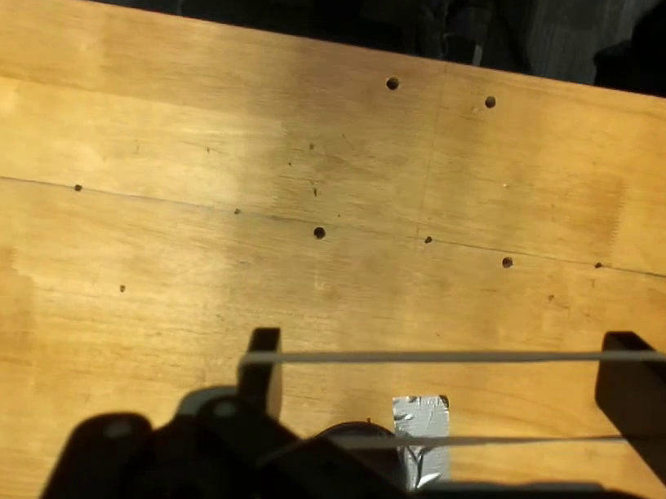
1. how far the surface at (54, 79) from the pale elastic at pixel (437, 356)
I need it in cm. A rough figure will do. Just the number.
38
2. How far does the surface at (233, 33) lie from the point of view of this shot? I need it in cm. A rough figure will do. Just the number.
47
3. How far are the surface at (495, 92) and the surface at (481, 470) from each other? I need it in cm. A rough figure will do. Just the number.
32
